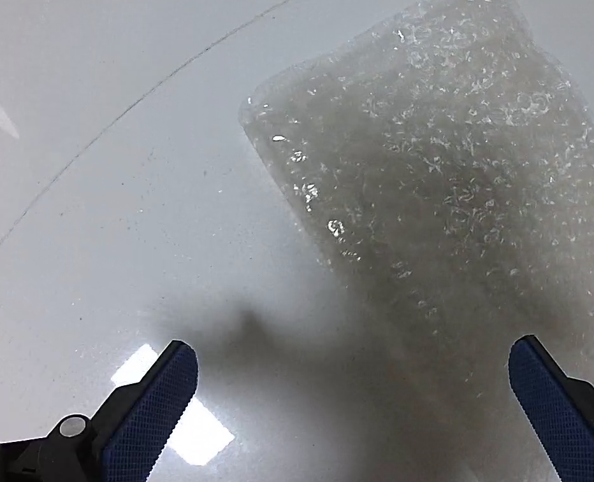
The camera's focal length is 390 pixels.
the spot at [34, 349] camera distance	5.9 inches.
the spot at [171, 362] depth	3.9 inches.
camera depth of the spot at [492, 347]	6.0 inches.
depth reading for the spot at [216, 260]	6.2 inches.
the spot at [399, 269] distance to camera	6.2 inches.
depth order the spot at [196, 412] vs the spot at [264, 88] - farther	The spot at [264, 88].
